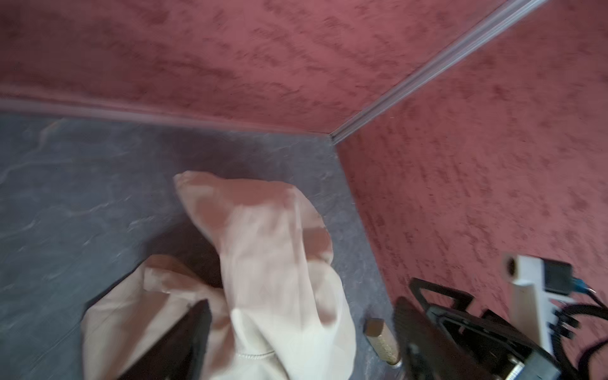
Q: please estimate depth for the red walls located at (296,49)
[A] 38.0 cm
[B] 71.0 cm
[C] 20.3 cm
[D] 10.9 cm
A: [A]
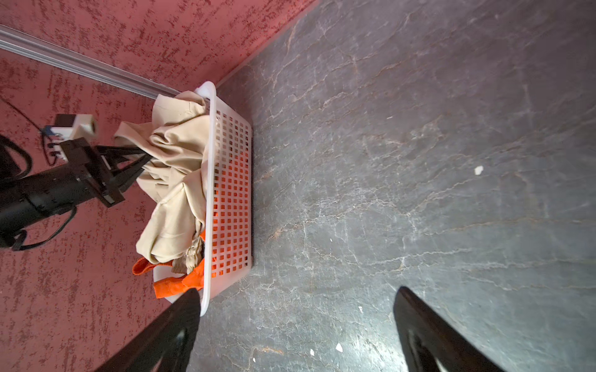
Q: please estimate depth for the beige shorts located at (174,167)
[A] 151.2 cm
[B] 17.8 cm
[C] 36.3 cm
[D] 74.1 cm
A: [C]
